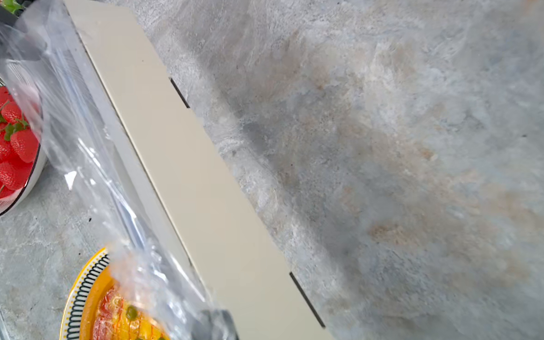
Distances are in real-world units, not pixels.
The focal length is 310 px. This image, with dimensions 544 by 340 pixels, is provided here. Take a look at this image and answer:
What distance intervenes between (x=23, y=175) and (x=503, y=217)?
488mm

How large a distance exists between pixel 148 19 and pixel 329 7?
21.1cm

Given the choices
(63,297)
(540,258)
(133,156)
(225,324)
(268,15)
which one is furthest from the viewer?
(63,297)

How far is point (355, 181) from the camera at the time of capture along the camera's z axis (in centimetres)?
26.3

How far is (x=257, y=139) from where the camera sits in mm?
290

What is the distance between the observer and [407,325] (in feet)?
0.80

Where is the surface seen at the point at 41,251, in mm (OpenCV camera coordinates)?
(-300, 99, 366)

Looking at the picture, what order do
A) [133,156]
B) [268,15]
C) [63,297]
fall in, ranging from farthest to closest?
1. [63,297]
2. [268,15]
3. [133,156]

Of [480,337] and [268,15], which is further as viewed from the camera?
[268,15]

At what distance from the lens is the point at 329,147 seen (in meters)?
0.27

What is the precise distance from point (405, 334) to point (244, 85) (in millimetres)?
227

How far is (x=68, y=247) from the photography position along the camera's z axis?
0.35m

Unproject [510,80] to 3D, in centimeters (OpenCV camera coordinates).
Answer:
(15.9, -5.8, 23.9)

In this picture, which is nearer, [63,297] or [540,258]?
[540,258]

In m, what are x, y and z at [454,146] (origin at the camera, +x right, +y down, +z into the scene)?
(0.127, -0.016, 0.245)

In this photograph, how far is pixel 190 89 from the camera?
0.32 m

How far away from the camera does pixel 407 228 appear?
0.819 ft

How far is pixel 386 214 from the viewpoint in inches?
10.01

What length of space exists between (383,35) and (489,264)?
170mm

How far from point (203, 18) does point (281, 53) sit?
102mm

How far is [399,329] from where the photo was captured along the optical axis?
24.6cm

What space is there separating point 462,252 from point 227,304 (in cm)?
19.3

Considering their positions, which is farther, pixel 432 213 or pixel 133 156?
pixel 432 213
